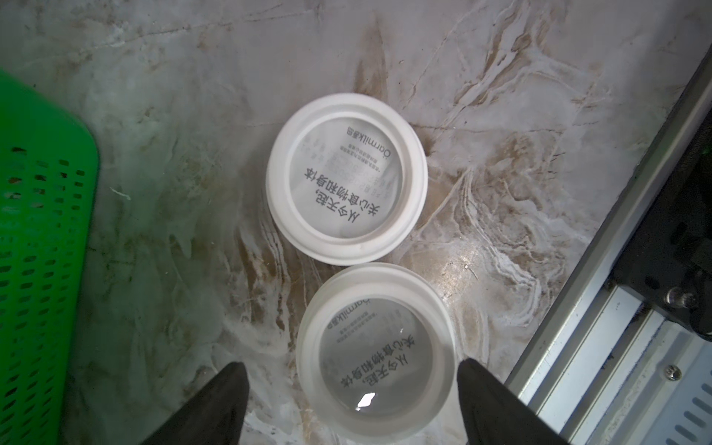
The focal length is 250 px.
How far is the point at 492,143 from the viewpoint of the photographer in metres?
0.178

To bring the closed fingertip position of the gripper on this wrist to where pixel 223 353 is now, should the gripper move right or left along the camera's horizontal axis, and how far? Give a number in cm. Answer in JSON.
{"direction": "left", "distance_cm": 9.5}

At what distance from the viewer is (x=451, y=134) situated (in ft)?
0.585

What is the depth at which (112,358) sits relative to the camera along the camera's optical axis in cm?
18.5

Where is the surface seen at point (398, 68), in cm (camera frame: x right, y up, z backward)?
(3.4, 11.0, -17.9)

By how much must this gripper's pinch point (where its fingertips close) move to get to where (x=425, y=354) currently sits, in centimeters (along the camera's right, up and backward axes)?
(3.2, 0.1, -1.2)

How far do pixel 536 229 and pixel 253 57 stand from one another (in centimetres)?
23.4

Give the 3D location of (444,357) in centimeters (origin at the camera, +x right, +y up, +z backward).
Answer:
(3.9, -4.9, -10.4)

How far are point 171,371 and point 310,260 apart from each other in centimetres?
12.9

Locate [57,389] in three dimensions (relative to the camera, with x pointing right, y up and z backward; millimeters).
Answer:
(-203, -102, -171)

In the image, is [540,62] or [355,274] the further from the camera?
[540,62]

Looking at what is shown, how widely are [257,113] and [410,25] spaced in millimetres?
125

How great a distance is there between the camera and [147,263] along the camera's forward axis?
0.604ft

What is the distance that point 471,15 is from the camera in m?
0.177

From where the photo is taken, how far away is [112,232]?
0.606 ft

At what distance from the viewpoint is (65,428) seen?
18.6 cm

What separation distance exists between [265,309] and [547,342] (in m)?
0.204

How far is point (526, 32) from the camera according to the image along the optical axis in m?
0.177

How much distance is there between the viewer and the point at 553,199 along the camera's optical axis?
17.7 centimetres

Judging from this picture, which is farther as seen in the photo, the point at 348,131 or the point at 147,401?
the point at 147,401

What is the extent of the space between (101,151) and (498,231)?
0.295m

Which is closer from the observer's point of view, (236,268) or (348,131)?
(348,131)

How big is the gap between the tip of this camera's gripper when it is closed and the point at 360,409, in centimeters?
2.6

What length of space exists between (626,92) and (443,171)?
5.46 inches

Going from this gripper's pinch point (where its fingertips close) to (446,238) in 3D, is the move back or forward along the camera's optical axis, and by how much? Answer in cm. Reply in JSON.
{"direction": "forward", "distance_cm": 8.4}
